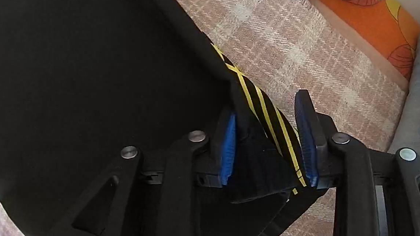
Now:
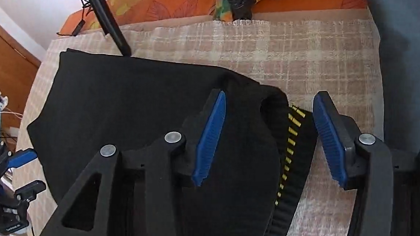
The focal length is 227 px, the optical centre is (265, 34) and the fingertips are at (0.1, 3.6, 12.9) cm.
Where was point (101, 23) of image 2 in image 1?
out of view
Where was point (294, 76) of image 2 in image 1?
[321, 107]
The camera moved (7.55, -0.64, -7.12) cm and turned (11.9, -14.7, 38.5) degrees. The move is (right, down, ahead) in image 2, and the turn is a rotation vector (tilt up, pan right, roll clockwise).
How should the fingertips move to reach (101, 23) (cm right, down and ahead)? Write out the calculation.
In image 1: out of view, so can't triangulate
Depth by eye ≈ 25.2 cm
Right of the camera ≈ -22.7 cm
Down from the camera ≈ -1.6 cm
Offset = (right, down, depth) - fingertips = (-22.7, -1.6, 25.2) - (0.1, 3.6, 12.9) = (-22.8, -5.2, 12.3) cm
Is that point where the fingertips would close? no
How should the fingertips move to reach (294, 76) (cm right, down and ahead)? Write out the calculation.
In image 1: (321, 107)
Lens distortion: small
Without the rotation = (321, 107) rotated by (-11.9, 14.7, -38.5) degrees = (452, 88)
Parallax in x = 452 - 294 = 158 px
Pixels from centre = 452 - 265 = 187 px
Depth = (focal length · move right - pixels from centre · move ahead) / parallax = (227 · 7.55 - 187 · (-7.12)) / 158 = (1713.85 - (-1331.44)) / 158 = 3045.29 / 158 = 19.3 cm
Right of the camera = (x - centre x) · depth / focal length = (294 - 265) · 19.3 / 227 = 2.5 cm
Down from the camera = (y - centre y) · depth / focal length = (76 - 34) · 19.3 / 227 = 3.6 cm
Offset = (right, down, depth) - fingertips = (2.5, 3.6, 19.3) - (0.1, 3.6, 12.9) = (2.4, 0.0, 6.4) cm
Is that point where the fingertips would close? no
